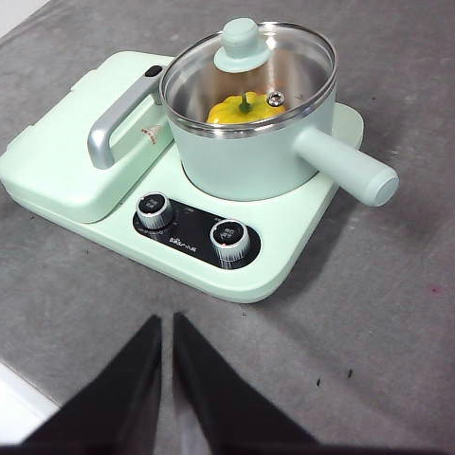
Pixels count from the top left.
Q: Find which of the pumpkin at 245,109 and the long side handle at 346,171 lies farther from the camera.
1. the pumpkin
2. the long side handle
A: 1. the pumpkin
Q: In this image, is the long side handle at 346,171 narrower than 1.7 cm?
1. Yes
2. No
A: 2. No
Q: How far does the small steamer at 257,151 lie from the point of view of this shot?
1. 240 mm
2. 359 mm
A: 2. 359 mm
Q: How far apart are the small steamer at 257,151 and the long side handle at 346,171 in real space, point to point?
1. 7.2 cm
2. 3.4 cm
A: 1. 7.2 cm
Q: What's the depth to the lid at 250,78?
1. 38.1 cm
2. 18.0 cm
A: 1. 38.1 cm
